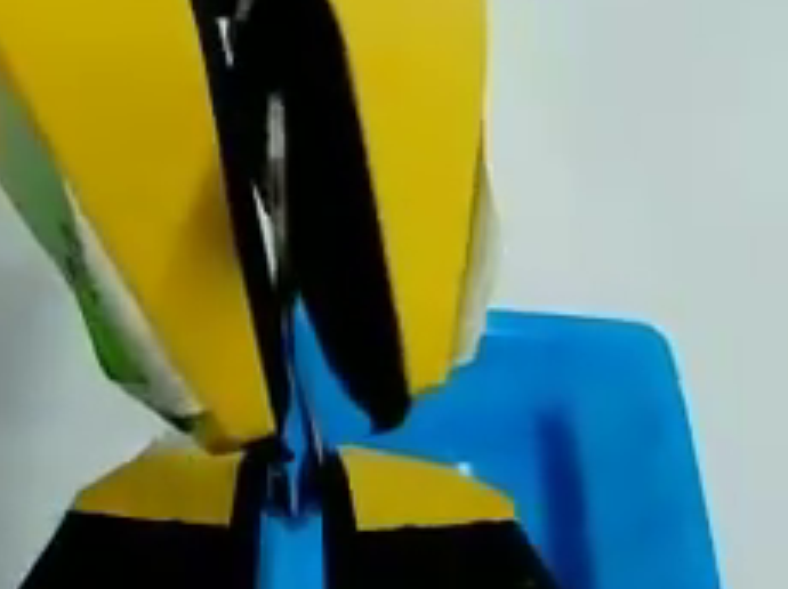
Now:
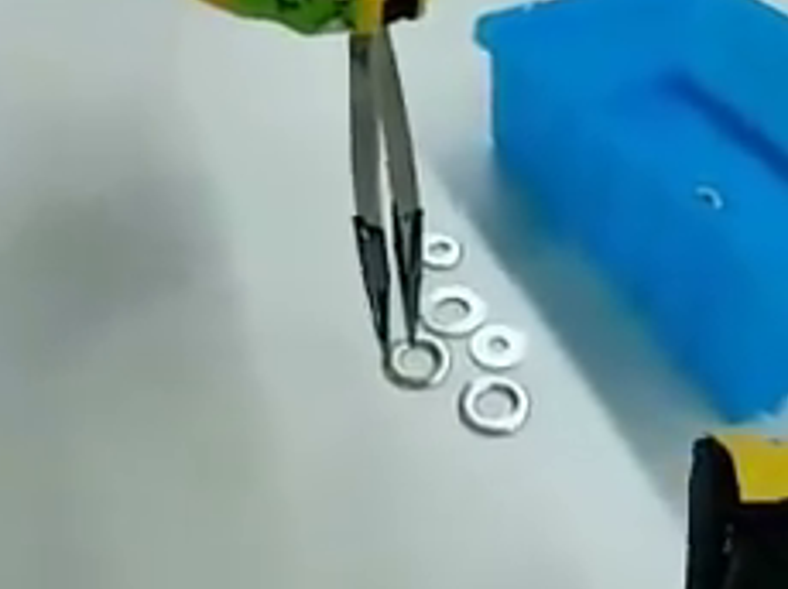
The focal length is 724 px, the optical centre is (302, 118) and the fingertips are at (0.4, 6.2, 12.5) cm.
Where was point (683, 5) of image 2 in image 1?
[605, 347]
